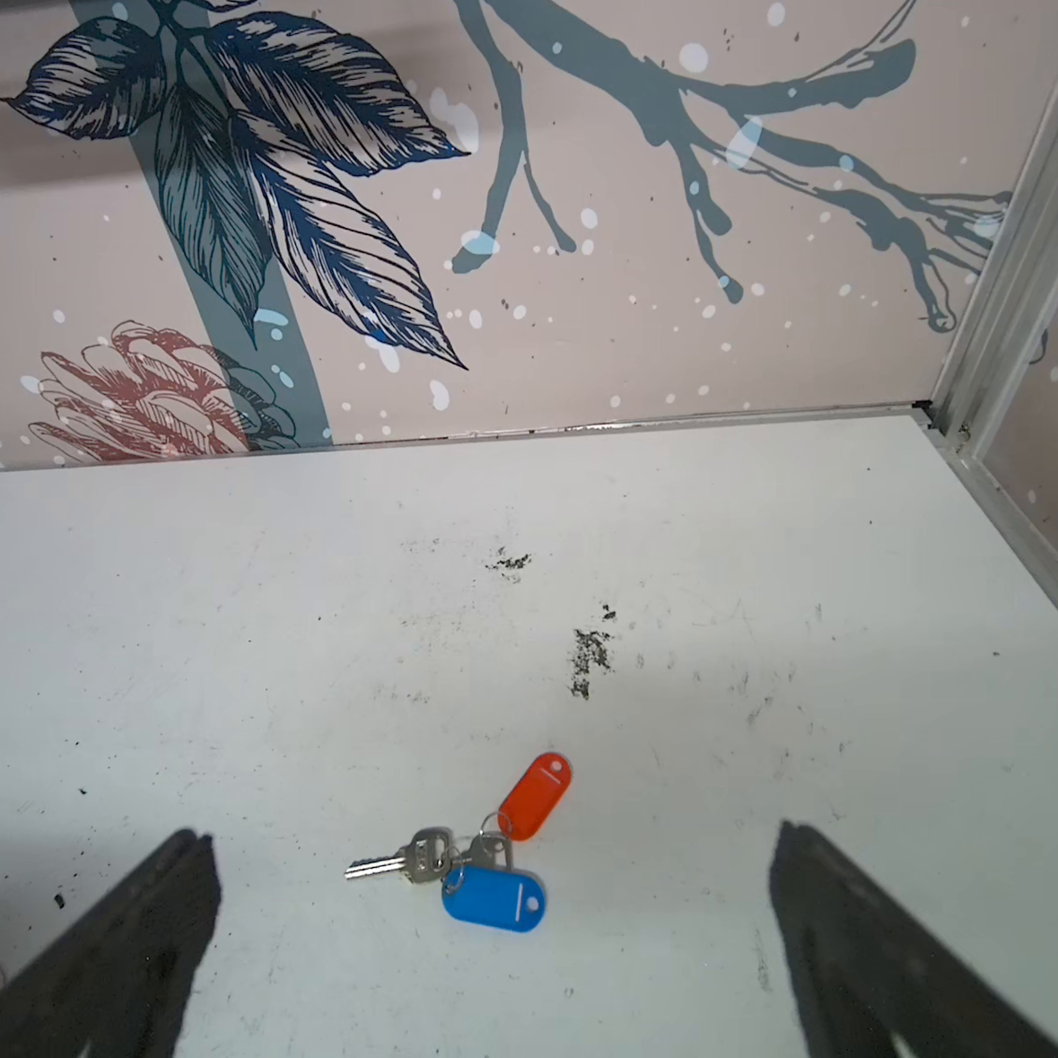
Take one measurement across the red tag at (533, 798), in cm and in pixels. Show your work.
Actual span: about 4.8 cm
Opposite edges: (507, 836), (562, 757)
Span in the image = sqrt((562 - 507)^2 + (836 - 757)^2) = 96 px
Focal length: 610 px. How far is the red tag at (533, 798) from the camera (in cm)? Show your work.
Distance = focal length * actual span / span in the image = 610 * 4.8 / 96 = 30.5 cm
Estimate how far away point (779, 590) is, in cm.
39.8
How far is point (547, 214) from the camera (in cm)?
47.0
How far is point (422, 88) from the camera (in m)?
0.42
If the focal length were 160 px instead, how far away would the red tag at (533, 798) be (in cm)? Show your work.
Distance = focal length * actual span / span in the image = 160 * 4.8 / 96 = 8.0 cm
